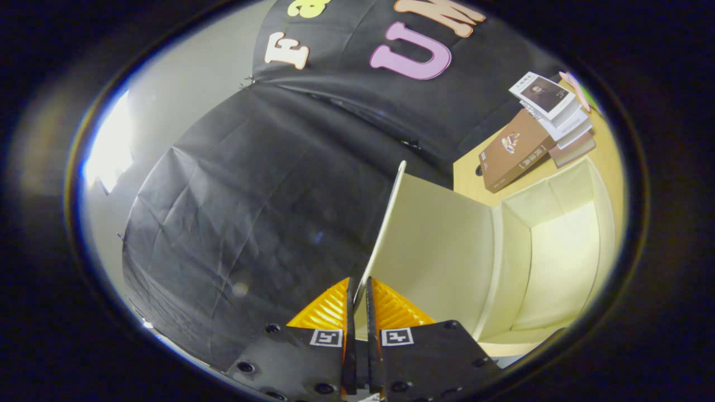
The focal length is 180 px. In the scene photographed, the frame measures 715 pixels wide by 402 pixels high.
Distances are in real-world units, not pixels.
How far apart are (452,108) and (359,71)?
1.504 feet

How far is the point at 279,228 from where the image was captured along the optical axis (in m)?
0.570

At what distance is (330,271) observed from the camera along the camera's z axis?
0.564 m

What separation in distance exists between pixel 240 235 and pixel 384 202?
0.551m

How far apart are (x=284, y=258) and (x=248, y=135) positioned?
24.21 inches

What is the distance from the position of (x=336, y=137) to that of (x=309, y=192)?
0.332 meters

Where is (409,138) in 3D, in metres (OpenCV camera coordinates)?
(0.240, -0.403, 0.835)

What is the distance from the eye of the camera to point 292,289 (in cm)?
50.6

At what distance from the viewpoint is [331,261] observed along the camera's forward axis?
0.579m

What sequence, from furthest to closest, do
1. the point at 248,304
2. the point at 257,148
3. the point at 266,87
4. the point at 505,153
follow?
the point at 266,87
the point at 257,148
the point at 248,304
the point at 505,153

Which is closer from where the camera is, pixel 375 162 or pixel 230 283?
pixel 230 283

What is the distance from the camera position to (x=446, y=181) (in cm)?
81.9

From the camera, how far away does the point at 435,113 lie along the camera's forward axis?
67.6 centimetres

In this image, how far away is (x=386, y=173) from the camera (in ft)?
2.524

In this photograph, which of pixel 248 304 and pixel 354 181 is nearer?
pixel 248 304

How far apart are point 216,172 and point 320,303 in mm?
751

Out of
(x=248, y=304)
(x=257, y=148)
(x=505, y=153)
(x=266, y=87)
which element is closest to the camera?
(x=505, y=153)

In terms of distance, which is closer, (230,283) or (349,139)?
(230,283)

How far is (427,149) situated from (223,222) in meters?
0.984

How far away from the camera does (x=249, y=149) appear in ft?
2.048

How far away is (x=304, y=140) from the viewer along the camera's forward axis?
71.3cm

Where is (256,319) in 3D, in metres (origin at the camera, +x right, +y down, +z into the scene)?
(-0.346, 0.423, 0.420)

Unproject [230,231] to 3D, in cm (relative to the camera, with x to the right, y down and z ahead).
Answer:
(-44.7, 9.3, 50.7)
